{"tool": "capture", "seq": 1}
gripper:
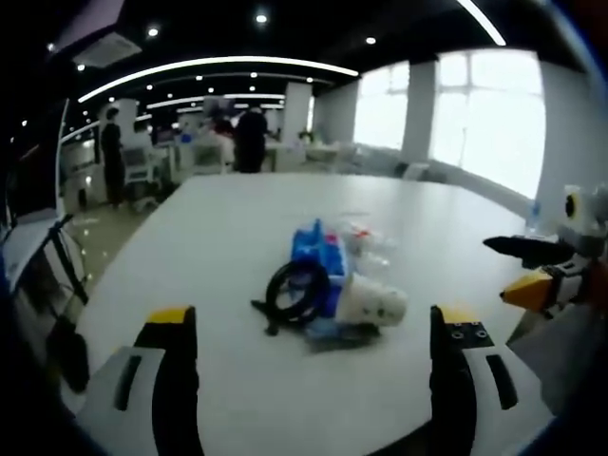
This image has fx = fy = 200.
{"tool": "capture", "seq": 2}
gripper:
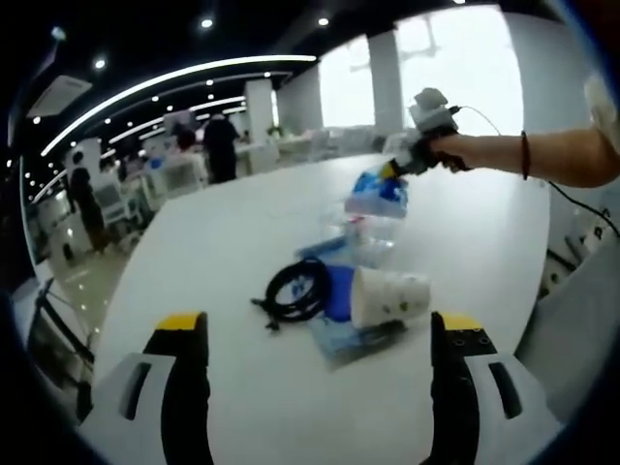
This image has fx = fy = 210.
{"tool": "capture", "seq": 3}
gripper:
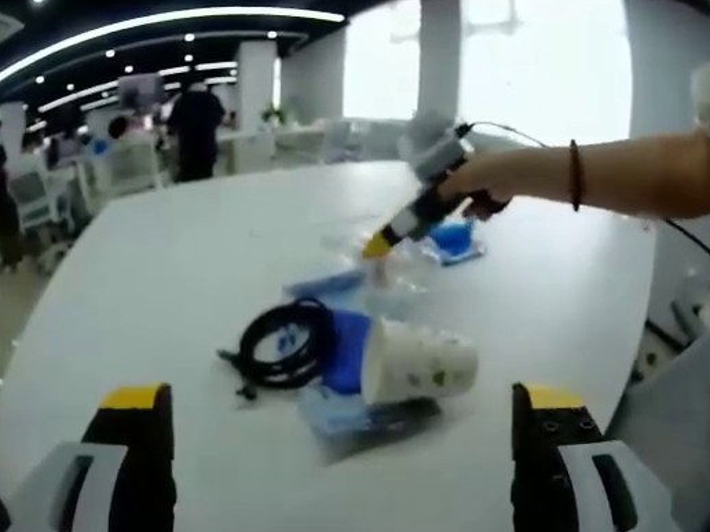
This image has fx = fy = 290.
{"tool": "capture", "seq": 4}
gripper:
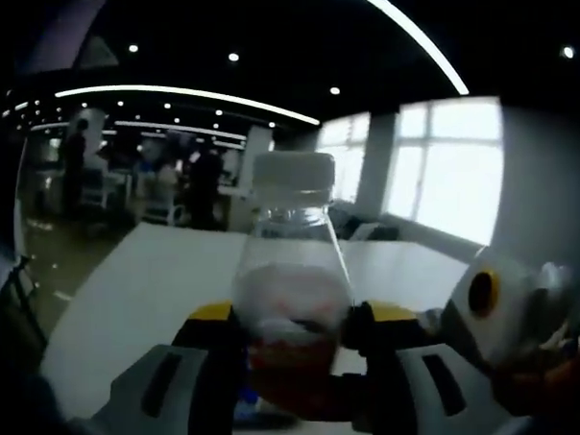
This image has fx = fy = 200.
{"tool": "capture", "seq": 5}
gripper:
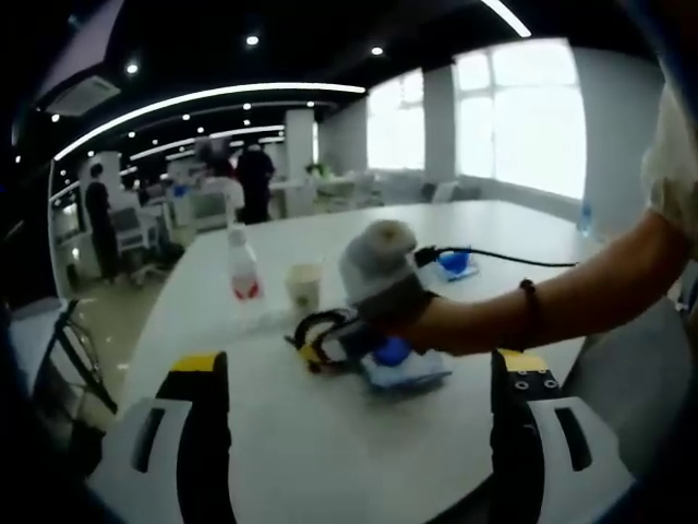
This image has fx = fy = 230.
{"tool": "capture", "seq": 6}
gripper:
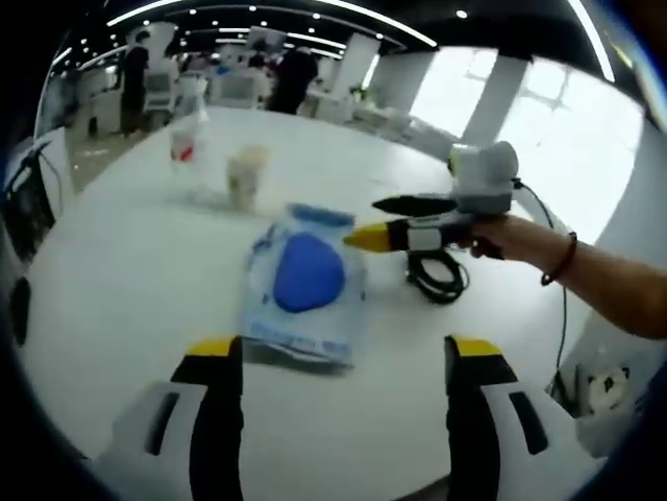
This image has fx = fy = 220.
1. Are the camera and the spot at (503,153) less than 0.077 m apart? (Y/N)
N
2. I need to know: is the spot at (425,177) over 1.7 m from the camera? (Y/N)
N
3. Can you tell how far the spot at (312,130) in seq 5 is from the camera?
about 5.15 m
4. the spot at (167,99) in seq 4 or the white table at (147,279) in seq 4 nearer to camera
the white table at (147,279) in seq 4
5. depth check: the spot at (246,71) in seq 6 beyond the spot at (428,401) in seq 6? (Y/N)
Y
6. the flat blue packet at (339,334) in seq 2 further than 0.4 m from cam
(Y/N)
N
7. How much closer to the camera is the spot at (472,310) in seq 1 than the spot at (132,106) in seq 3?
1.78 m
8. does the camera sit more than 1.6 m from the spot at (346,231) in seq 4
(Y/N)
Y
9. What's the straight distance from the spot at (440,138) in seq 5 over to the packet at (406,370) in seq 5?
about 3.27 m
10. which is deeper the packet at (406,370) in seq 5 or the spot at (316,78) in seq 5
the spot at (316,78) in seq 5
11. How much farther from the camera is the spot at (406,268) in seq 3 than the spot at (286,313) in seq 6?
0.24 m
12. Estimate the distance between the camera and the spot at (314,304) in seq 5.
about 0.39 m
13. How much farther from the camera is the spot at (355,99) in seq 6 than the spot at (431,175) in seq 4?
0.66 m
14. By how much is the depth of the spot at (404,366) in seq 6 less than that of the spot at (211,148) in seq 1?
1.86 m
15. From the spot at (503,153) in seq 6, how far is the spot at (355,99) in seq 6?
about 3.31 m
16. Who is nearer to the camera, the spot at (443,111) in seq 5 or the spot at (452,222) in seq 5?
the spot at (452,222) in seq 5
